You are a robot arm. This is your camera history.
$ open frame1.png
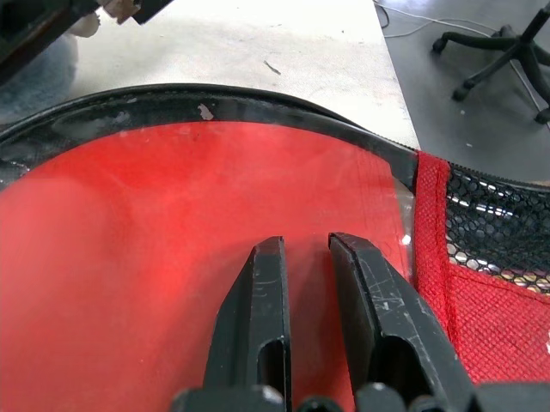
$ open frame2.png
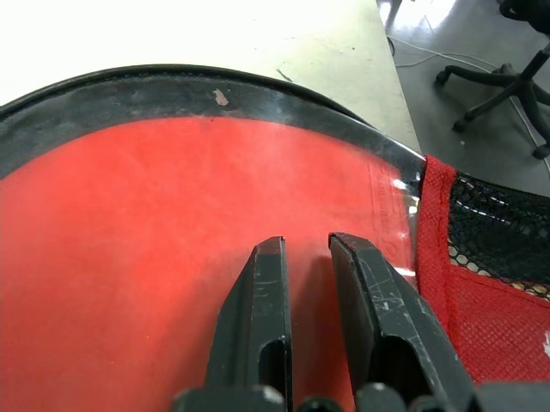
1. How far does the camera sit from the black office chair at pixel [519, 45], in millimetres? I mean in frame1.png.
1069 mm.
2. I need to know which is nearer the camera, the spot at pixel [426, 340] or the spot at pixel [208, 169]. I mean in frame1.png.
The spot at pixel [426, 340].
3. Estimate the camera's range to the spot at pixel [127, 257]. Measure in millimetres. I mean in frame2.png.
104 mm.
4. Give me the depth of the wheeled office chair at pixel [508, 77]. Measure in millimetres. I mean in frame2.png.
1155 mm.
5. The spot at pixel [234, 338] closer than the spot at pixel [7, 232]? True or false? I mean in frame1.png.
True.
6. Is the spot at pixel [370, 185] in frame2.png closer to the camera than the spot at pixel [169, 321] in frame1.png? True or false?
False.
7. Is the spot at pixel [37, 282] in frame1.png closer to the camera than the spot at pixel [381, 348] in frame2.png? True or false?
False.
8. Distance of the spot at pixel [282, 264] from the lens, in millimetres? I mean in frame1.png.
80 mm.
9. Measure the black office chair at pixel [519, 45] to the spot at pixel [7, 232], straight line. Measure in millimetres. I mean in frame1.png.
1416 mm.
